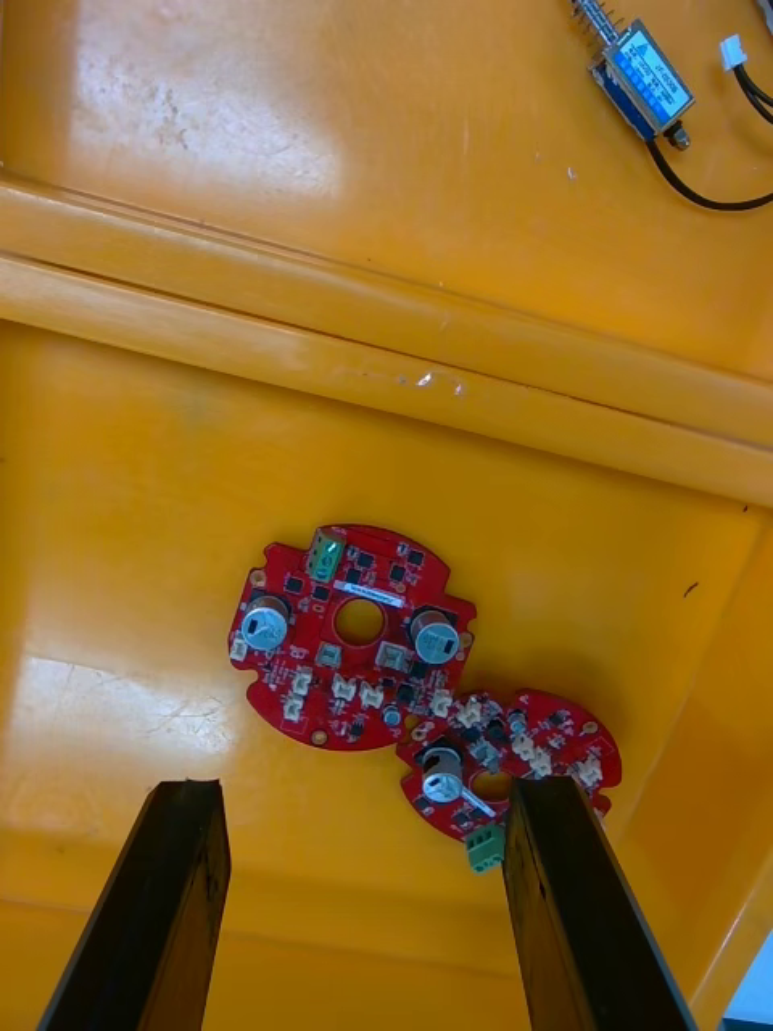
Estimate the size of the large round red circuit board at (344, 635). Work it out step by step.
True size ≈ 9.1 cm
Opposite edges: (241, 601), (459, 674)
Size in the image = √((459 − 241)² + (674 − 601)²) = 230 px
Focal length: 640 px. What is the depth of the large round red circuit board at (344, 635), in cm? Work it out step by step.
Depth = focal length × true size / size in the image = 640 × 9.1 / 230 = 25.3 cm
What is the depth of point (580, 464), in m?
0.237
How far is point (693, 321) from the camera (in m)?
0.223
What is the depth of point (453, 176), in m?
0.207
